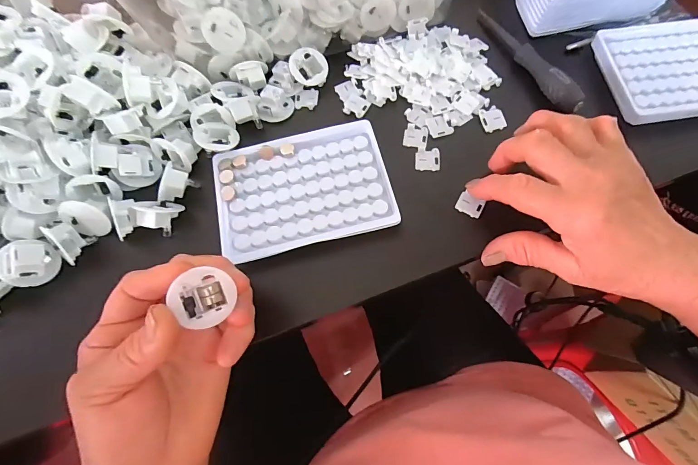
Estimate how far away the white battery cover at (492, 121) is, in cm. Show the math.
Edge pixels: (491, 105), (500, 130)
True size ≈ 2.3 cm
Size in pixels = √((500 - 491)² + (130 - 105)²) = 27 px
Focal length ≈ 360 px
Distance = focal length × true size / size in pixels = 360 × 2.3 / 27 = 30.7 cm
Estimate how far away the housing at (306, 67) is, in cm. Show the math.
Edge pixels: (288, 66), (328, 66)
True size ≈ 3.6 cm
Size in pixels = 328 - 288 = 40 px
Distance = focal length × true size / size in pixels = 360 × 3.6 / 40 = 32.4 cm
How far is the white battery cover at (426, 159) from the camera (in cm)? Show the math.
Edge pixels: (414, 159), (440, 159)
True size ≈ 2.1 cm
Size in pixels = 440 - 414 = 26 px
Distance = focal length × true size / size in pixels = 360 × 2.1 / 26 = 29.1 cm
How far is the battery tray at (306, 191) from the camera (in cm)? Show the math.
Edge pixels: (217, 213), (387, 171)
True size ≈ 13.7 cm
Size in pixels = √((387 - 217)² + (213 - 171)²) = 175 px
Distance = focal length × true size / size in pixels = 360 × 13.7 / 175 = 28.2 cm
